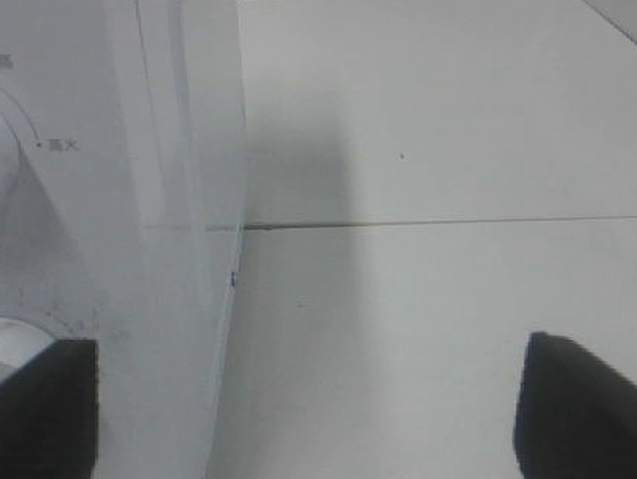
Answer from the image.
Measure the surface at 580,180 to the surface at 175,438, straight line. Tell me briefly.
Roughly 15.9 inches.
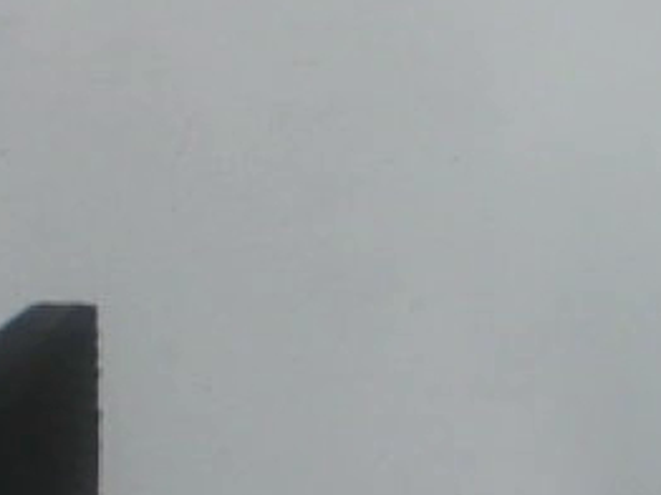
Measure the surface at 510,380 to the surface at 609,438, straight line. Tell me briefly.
Roughly 1.3 inches.
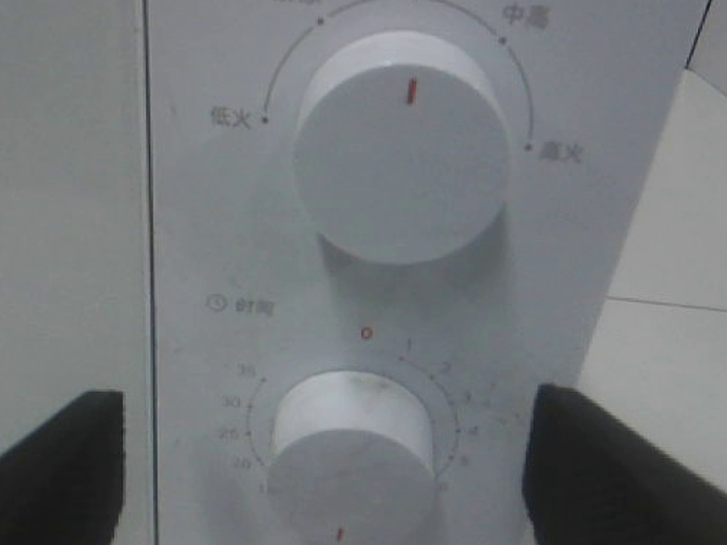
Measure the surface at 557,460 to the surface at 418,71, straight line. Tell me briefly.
Roughly 2.4 inches.
